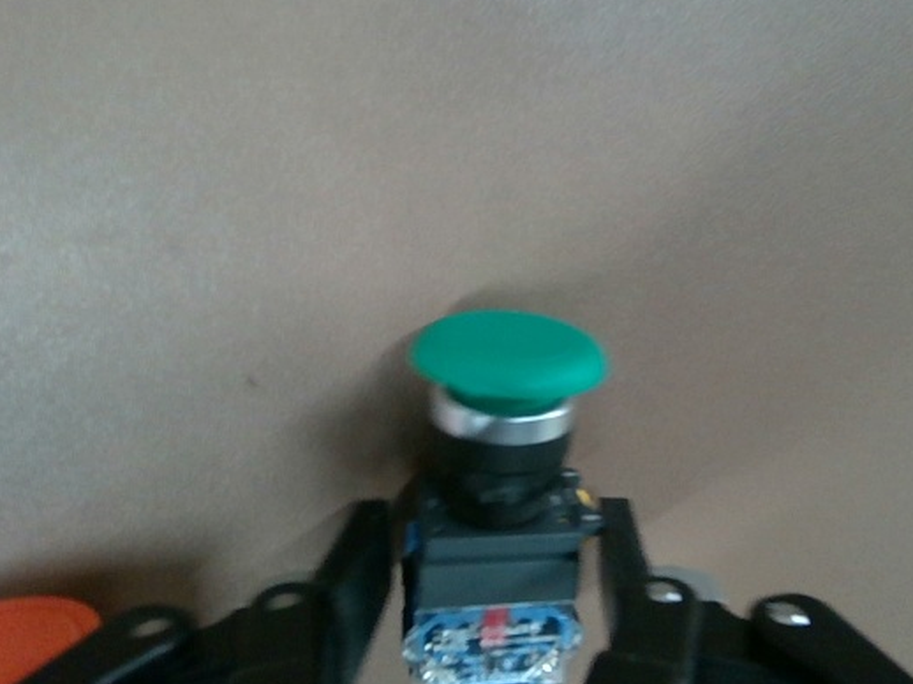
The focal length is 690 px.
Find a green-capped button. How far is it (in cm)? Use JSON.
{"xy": [503, 362], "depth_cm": 13.0}
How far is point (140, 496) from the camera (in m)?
0.146
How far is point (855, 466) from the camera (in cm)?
18.1
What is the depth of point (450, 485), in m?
0.134
